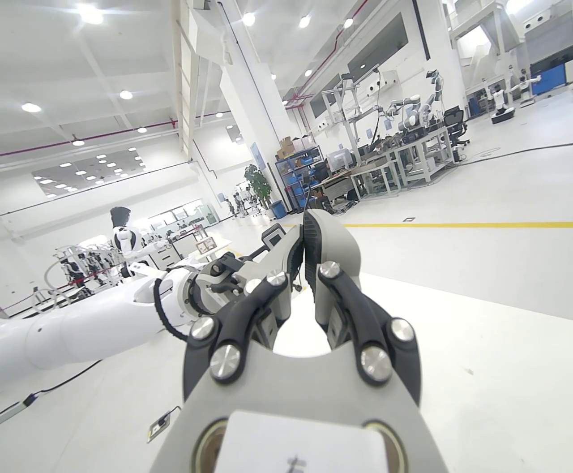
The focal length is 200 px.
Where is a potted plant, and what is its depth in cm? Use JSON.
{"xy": [255, 177], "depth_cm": 516.8}
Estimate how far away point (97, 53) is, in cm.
383.3
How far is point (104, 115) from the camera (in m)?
5.190
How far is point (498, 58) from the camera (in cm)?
434.2
